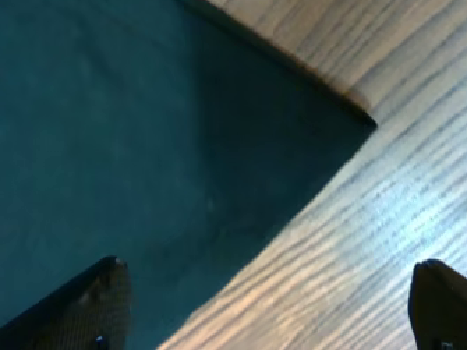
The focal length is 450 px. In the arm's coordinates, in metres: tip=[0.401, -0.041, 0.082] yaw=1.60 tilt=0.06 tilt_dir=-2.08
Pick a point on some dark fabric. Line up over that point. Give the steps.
Dark fabric: at (70, 124)
Going straight down, the gripper lands at: (281, 115)
Gap right in the image ≈ -0.088 m
Gap up in the image ≈ -0.007 m
Image right, in the arm's axes = (cos(yaw), sin(yaw)) = (cos(1.60), sin(1.60)) = (-0.029, 1.000)
Image up, in the arm's axes = (-sin(yaw), cos(yaw)) = (-1.000, -0.029)
Move = gap right · image right + gap up · image up = -0.088 · (-0.029, 1.000) + (-0.007) · (-1.000, -0.029) = (0.010, -0.088) m
New position = tip + move = (0.401, -0.041) + (0.010, -0.088) = (0.411, -0.129) m
Distance to move = √(0.010² + (-0.088)²) = 0.089 m
Lined up before moving (within 0.02 m)? 0.089 ≥ 0.02, so no
